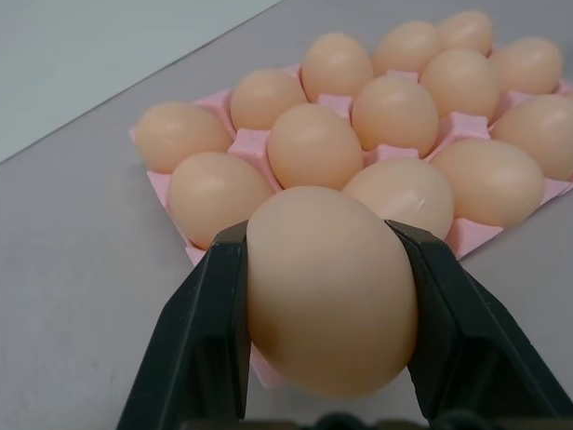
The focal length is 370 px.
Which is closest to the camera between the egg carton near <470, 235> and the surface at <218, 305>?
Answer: the surface at <218, 305>
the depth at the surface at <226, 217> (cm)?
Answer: around 13.0 cm
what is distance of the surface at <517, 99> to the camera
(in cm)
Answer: around 18.6 cm
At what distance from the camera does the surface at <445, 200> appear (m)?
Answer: around 0.126 m
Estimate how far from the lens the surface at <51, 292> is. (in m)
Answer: around 0.147 m
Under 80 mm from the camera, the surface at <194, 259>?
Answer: no
